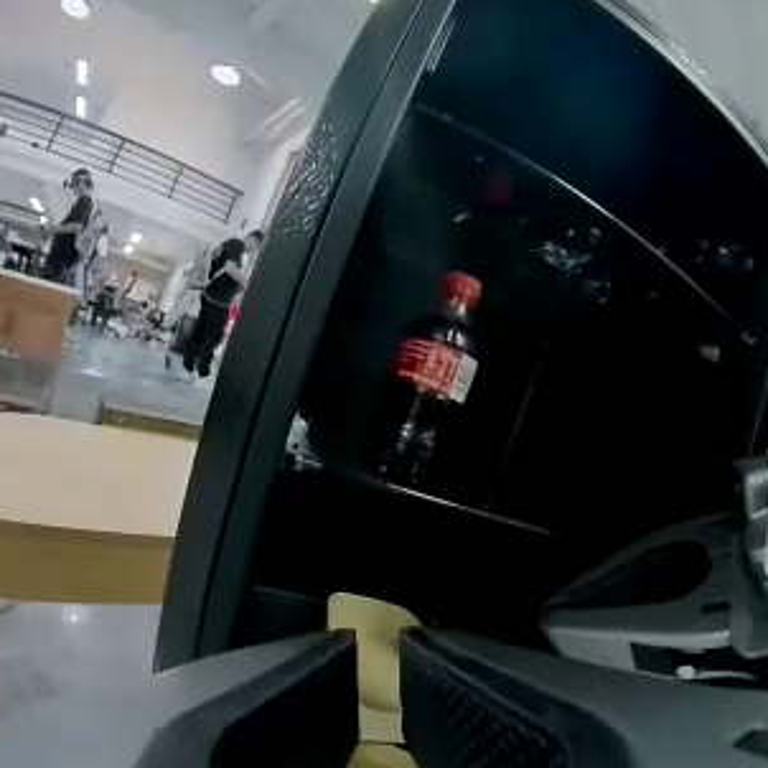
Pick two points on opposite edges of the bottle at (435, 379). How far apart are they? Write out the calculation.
Actual size: about 5.2 cm
Opposite edges: (396, 369), (469, 388)
Apparent size = sqrt((469 - 396)^2 + (388 - 369)^2) = 75 px
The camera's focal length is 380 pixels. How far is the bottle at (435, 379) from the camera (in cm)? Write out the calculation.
Distance = focal length * actual size / apparent size = 380 * 5.2 / 75 = 26.3 cm
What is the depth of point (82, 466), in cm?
56.7
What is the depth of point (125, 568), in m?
0.46
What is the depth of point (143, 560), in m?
0.47
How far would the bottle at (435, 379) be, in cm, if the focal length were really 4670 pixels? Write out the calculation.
Distance = focal length * actual size / apparent size = 4670 * 5.2 / 75 = 323.8 cm
